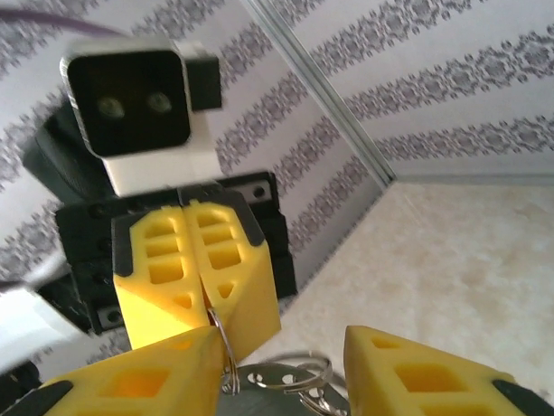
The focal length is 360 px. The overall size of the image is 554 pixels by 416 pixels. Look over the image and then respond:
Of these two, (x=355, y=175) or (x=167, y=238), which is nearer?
(x=167, y=238)

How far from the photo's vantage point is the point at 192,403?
0.227 ft

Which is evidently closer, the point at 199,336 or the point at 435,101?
the point at 199,336

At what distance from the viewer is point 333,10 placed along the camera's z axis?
0.677 meters

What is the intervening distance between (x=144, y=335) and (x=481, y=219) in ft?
2.119

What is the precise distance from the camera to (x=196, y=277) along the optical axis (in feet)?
0.362

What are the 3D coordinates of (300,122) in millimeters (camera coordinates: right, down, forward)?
(58, -208, 867)

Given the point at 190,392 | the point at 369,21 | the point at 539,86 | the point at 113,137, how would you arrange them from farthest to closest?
the point at 369,21
the point at 539,86
the point at 113,137
the point at 190,392

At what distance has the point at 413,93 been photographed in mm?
690

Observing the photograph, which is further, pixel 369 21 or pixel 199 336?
pixel 369 21

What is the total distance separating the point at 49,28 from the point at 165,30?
0.680ft

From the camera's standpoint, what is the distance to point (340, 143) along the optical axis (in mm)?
917

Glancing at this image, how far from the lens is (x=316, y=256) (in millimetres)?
917

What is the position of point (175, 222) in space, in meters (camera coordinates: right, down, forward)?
(-0.038, 0.005, 0.134)

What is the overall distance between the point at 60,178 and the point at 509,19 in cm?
56.7

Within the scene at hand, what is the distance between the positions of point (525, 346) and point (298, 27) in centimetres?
71.6

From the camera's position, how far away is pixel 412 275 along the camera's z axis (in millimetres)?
628

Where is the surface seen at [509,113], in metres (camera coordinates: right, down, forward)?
(0.381, -0.155, 0.574)

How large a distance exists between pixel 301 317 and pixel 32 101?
2.184 ft

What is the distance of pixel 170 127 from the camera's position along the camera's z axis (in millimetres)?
154

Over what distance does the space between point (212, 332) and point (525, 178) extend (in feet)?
2.286

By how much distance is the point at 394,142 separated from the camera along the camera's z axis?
0.852 meters

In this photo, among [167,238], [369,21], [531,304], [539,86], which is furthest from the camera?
[369,21]
